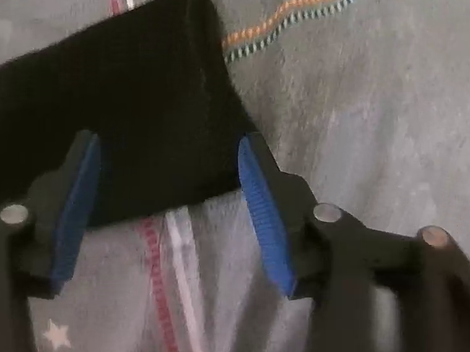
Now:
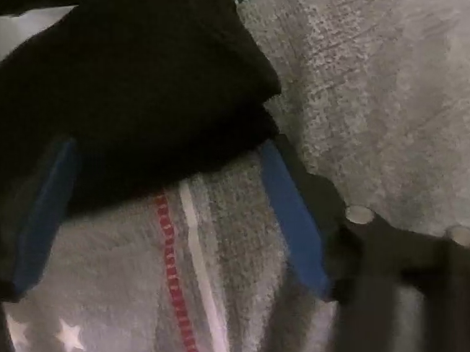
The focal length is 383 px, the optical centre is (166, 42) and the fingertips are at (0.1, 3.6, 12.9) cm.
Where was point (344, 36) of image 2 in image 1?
[315, 107]
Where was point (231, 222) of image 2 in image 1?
[209, 245]
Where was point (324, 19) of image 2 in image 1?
[300, 91]
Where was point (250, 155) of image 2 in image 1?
[227, 194]
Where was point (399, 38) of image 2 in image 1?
[359, 116]
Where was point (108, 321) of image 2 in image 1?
[95, 322]
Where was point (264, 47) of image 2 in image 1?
[246, 104]
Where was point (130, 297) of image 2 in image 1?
[117, 303]
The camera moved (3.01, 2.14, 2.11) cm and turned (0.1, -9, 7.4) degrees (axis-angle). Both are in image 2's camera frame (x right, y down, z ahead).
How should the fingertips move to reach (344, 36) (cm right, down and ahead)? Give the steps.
Match in image 1: (315, 107)
Lens distortion: significant, but it mostly cancels in the depth
Without the rotation = (315, 107) rotated by (-0.1, 9, -7.4) degrees = (397, 88)
Parallax in x = 397 - 344 = 53 px
Pixels from centre = 397 - 166 = 231 px
Depth = (focal length * move right - pixels from centre * move ahead) / parallax = (383 * 3.01 - 231 * 2.11) / 53 = (1152.83 - 487.41) / 53 = 665.42 / 53 = 12.6 cm
Right of the camera ~ 6.4 cm
Down from the camera ~ -0.2 cm
From the fingertips = (right, down, depth) - fingertips = (6.4, -0.2, 12.6) - (0.1, 3.6, 12.9) = (6.3, -3.8, -0.3) cm
Would closing now pinch that exact spot? no
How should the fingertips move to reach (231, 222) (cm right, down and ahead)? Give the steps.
Match in image 1: (209, 245)
Lens distortion: significant, but it mostly cancels in the depth
Without the rotation = (209, 245) rotated by (-0.1, 9, -7.4) degrees = (299, 242)
Parallax in x = 299 - 231 = 68 px
Pixels from centre = 299 - 166 = 133 px
Depth = (focal length * move right - pixels from centre * move ahead) / parallax = (383 * 3.01 - 133 * 2.11) / 68 = (1152.83 - 280.63) / 68 = 872.2 / 68 = 12.8 cm
Right of the camera ~ 2.4 cm
Down from the camera ~ 6.6 cm
From the fingertips = (right, down, depth) - fingertips = (2.4, 6.6, 12.8) - (0.1, 3.6, 12.9) = (2.3, 3.0, -0.1) cm
Would closing now pinch that exact spot? no
